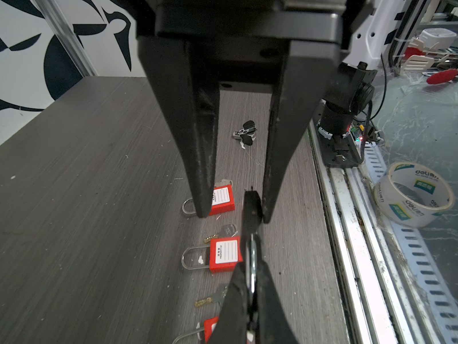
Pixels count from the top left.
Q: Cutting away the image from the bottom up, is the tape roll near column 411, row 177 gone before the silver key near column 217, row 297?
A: no
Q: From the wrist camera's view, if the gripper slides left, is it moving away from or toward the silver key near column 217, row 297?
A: toward
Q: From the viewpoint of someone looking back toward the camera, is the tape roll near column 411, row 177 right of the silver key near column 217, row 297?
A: no
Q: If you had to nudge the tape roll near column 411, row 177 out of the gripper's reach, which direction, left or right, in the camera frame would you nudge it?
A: right
